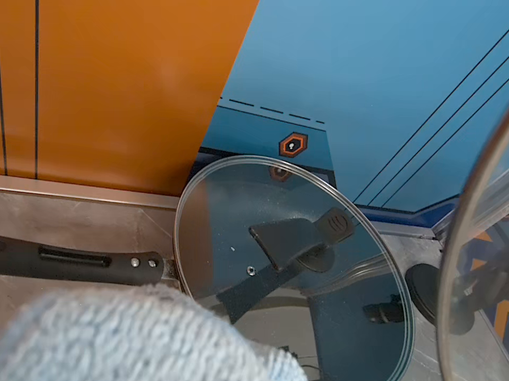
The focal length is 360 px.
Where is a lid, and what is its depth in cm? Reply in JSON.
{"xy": [284, 261], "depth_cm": 29.0}
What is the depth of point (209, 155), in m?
0.506
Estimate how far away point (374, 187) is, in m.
0.633
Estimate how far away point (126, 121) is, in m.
0.440
